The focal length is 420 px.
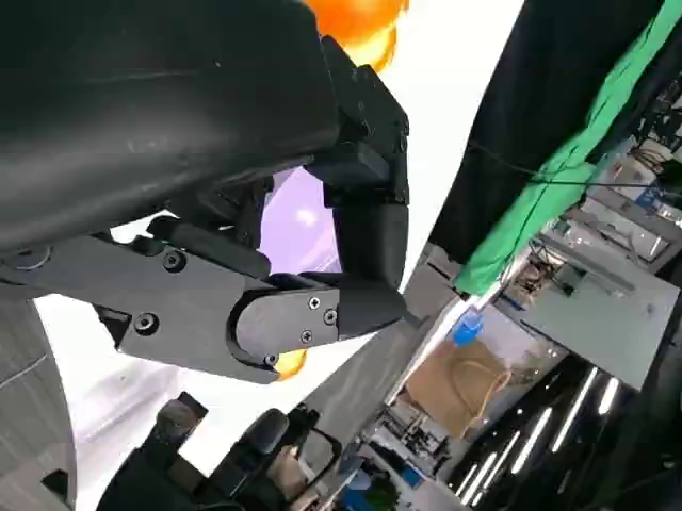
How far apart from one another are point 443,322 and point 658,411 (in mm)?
3694

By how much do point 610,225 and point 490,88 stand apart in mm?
5597

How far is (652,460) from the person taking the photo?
343.7 centimetres

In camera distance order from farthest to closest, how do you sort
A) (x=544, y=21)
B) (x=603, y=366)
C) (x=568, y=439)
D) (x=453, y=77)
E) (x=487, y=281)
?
1. (x=568, y=439)
2. (x=603, y=366)
3. (x=487, y=281)
4. (x=544, y=21)
5. (x=453, y=77)

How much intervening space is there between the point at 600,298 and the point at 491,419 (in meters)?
5.22

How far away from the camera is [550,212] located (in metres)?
1.07

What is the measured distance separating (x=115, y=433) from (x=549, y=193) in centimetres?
86.3

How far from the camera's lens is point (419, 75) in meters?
0.39

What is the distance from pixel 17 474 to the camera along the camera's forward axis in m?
1.38

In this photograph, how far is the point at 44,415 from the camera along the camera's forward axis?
1.31 m

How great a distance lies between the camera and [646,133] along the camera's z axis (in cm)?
111.6

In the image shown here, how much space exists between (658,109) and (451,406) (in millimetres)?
1019

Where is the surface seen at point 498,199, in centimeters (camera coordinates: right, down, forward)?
(31.0, -11.9, 85.9)

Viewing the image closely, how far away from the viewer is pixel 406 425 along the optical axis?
5.71m

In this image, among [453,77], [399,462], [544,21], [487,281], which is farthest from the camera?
[399,462]

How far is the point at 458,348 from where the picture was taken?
146.0cm

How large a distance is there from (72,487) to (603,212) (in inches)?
243.86

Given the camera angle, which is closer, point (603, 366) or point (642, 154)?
point (603, 366)

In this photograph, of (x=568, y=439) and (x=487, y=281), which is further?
(x=568, y=439)

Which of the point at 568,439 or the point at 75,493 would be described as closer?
the point at 75,493

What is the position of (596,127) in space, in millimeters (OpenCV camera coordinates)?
(456, -239, 760)

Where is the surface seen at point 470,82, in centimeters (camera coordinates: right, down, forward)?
(14.4, -20.5, 48.7)

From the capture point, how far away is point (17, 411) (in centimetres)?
122.5
